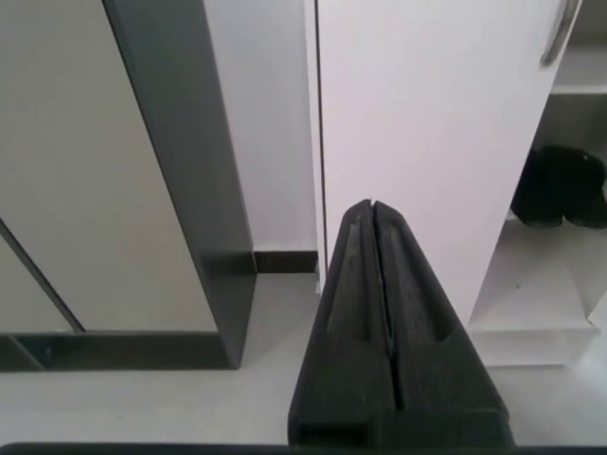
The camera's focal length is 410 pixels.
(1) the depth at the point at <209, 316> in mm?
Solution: 736 millimetres.
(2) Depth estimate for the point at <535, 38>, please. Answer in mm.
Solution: 399 millimetres.
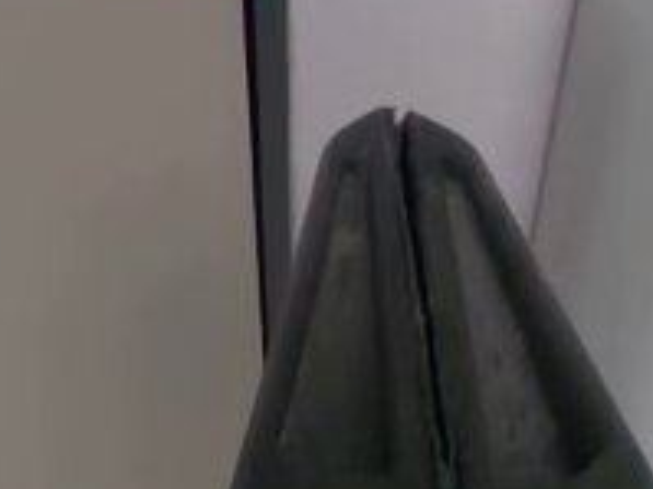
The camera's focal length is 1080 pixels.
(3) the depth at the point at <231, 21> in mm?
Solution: 323 millimetres.
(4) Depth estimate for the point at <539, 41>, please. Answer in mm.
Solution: 678 millimetres.
